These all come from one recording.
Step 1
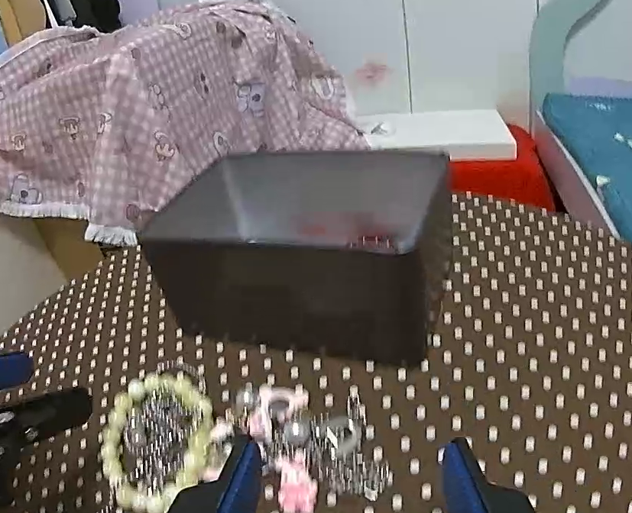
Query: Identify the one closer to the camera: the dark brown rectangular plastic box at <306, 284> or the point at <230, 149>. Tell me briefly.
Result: Should be the dark brown rectangular plastic box at <306, 284>.
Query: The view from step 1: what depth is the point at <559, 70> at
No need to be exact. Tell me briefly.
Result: I'd say 123 centimetres.
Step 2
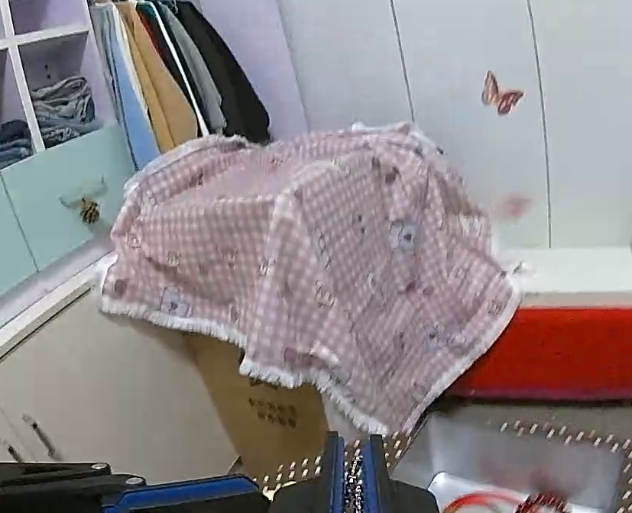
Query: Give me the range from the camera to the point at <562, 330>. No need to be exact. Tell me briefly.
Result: Roughly 110 centimetres.
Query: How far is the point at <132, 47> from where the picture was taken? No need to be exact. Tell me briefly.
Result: Estimated at 107 centimetres.
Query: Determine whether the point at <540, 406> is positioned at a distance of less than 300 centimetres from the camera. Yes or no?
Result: Yes
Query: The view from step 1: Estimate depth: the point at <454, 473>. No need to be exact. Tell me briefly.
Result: About 10 centimetres.
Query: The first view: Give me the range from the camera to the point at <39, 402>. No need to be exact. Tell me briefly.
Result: Somewhere near 17 centimetres.
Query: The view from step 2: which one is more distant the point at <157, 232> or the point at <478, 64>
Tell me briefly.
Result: The point at <478, 64>, by depth.
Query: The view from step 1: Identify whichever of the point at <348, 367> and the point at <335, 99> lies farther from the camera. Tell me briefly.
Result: Farther: the point at <335, 99>
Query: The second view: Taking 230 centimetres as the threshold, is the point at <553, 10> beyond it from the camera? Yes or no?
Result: No
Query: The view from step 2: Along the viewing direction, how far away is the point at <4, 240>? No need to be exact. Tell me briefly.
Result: Maybe 83 centimetres.
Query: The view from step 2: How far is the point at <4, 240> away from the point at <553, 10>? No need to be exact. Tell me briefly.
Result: ~147 centimetres
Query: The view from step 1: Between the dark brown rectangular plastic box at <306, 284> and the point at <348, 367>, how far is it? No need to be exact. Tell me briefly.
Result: Roughly 5 centimetres in a straight line.
